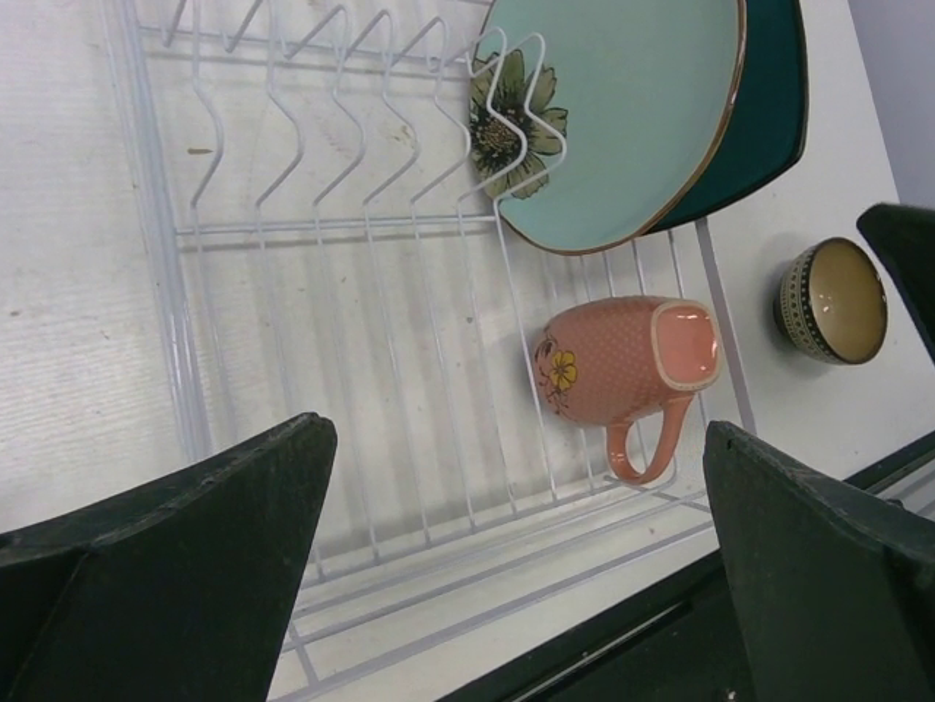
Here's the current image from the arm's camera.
Query: Which answer, right or left, is the true side of the gripper where the mug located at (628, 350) sits in the camera view?
[1] right [2] left
Result: 1
Query: Facing the lens head-on, would the mug be off to your left or right?
[1] right [2] left
Result: 2
